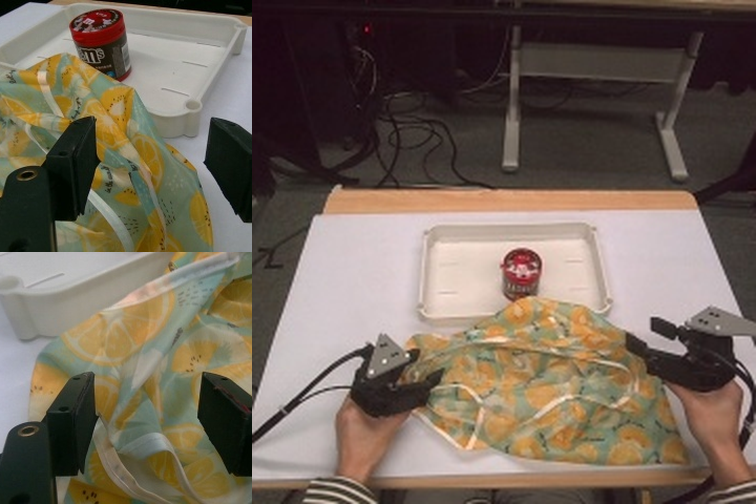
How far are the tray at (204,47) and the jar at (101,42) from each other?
16 centimetres.
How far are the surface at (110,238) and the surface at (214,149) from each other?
9 centimetres.
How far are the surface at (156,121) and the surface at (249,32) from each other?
25 centimetres.
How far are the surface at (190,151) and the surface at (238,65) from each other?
15 centimetres.
